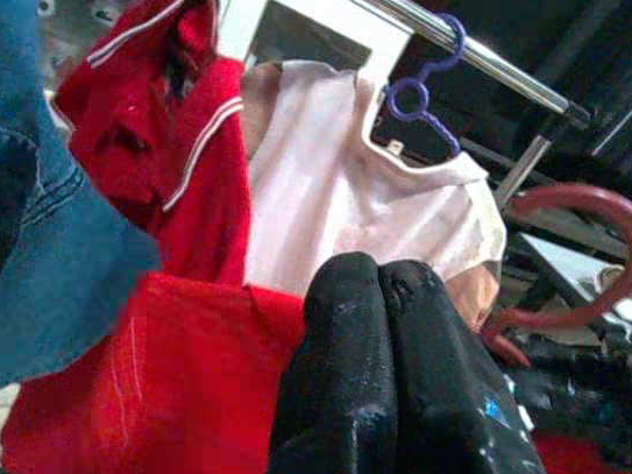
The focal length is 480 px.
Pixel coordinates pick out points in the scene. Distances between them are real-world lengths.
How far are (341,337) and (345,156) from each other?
448 mm

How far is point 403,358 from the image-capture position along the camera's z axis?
0.217ft

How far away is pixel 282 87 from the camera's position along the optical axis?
1.684 feet

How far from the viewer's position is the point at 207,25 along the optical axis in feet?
1.276

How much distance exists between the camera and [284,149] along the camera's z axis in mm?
515

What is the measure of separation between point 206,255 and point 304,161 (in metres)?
0.167

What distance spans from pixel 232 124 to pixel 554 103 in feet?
1.347

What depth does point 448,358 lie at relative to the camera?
63 millimetres

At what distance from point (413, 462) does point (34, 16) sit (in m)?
0.317

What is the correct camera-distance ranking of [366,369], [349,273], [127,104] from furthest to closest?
[127,104], [349,273], [366,369]

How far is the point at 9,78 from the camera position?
0.278m

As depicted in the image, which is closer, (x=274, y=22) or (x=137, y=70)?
(x=137, y=70)

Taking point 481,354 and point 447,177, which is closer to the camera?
point 481,354

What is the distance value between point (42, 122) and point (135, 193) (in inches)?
5.12

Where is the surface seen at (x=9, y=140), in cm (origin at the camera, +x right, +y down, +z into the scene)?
(-18.5, -5.8, 29.4)

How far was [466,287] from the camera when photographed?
0.502m

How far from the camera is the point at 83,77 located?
1.360 feet

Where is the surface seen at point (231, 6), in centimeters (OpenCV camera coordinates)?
(-14.9, -40.5, 84.0)

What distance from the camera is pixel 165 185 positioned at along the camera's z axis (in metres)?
0.406

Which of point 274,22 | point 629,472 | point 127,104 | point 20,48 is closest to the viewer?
point 629,472

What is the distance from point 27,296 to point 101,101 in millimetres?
173

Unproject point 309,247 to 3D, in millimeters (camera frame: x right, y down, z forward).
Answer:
(-7, 12, 531)

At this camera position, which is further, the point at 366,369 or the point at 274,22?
the point at 274,22
